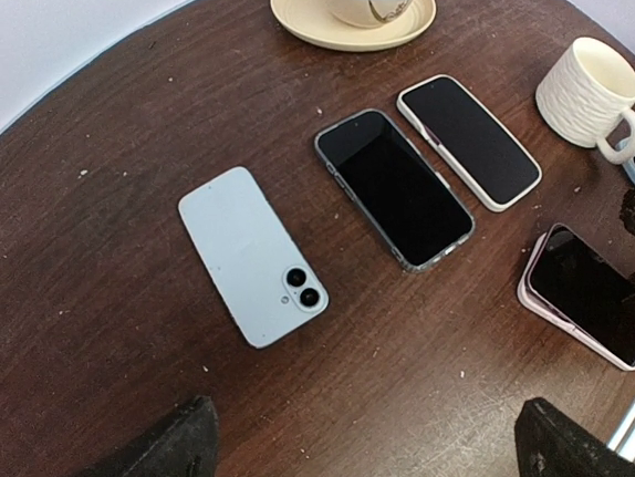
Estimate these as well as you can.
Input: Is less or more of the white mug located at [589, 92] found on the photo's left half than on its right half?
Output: less
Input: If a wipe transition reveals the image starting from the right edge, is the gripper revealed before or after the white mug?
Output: after
